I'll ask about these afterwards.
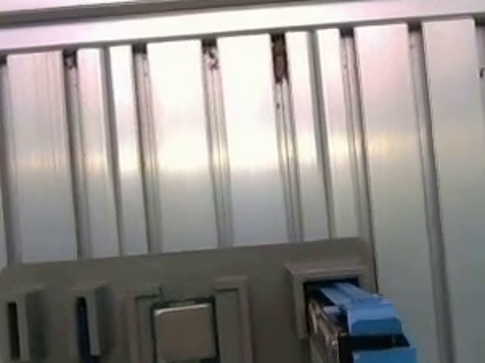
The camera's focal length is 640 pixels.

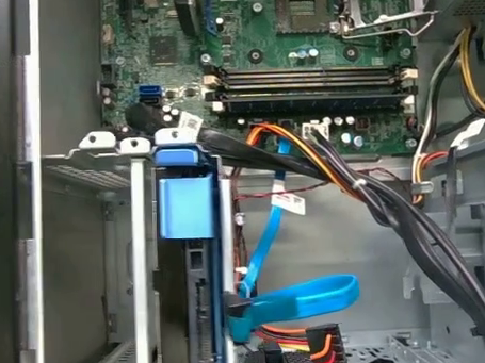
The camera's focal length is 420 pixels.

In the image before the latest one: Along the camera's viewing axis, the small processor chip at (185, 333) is 34 centimetres out.
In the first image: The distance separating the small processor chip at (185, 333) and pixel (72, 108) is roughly 14 centimetres.
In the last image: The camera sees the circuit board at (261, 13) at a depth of 34 centimetres.
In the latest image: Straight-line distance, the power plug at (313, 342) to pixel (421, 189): 16 centimetres.
